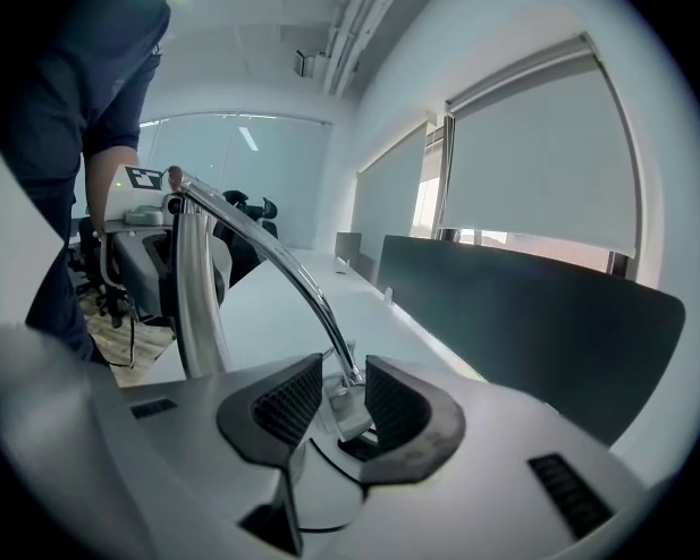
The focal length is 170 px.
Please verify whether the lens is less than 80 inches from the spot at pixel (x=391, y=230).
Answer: yes
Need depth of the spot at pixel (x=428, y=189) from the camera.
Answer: 32.0 inches
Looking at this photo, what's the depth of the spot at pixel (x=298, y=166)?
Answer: 68.6 inches
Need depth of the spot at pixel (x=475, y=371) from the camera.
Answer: 10.9 inches
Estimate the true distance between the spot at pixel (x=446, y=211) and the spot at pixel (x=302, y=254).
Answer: 49.6 inches
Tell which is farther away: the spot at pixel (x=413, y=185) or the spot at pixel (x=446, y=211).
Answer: the spot at pixel (x=413, y=185)
